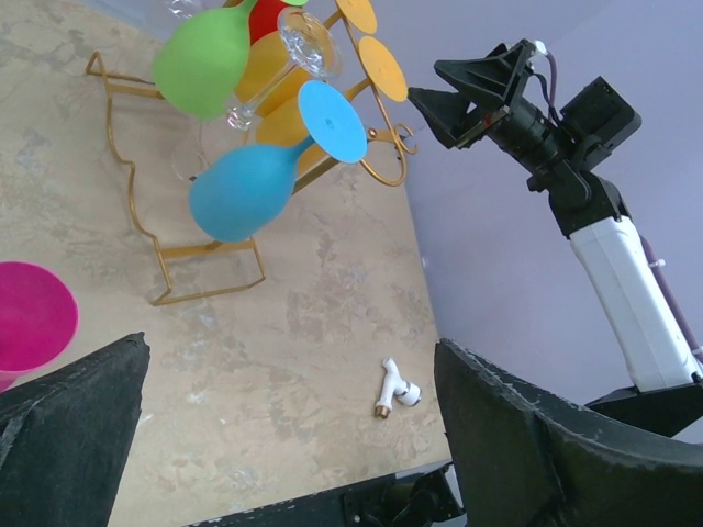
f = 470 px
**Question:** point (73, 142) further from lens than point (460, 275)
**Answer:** no

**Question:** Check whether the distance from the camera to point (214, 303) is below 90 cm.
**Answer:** yes

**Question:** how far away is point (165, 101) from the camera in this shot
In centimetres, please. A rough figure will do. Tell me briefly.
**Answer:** Somewhere near 70 cm.

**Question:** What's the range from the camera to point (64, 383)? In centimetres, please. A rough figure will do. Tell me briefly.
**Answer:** Roughly 9 cm from the viewpoint.

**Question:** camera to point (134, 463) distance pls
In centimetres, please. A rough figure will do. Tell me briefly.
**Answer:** It's 50 cm away.

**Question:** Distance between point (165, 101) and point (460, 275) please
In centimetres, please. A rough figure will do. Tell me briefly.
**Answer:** Around 68 cm, point to point.

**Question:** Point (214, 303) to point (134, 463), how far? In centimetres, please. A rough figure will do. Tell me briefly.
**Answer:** Just about 22 cm.

